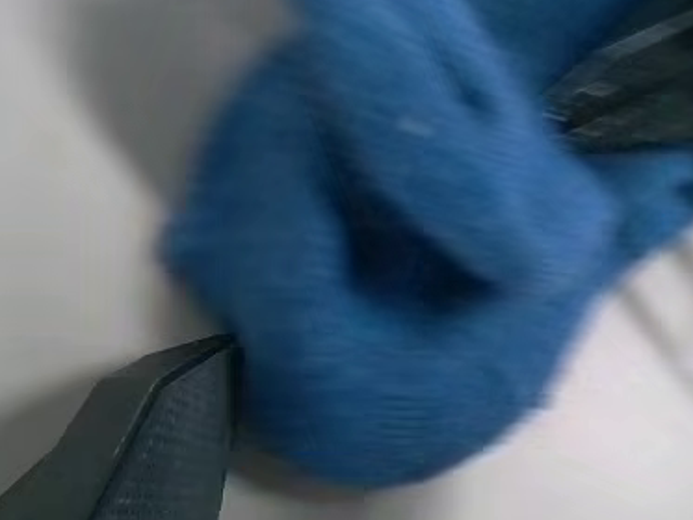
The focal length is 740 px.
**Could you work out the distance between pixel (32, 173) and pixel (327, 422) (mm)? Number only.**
49

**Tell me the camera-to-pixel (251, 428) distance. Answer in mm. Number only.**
96

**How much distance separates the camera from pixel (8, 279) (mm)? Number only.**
90

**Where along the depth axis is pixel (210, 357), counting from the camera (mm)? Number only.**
87

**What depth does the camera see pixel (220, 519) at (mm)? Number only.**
92

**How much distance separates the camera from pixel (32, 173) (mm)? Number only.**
97

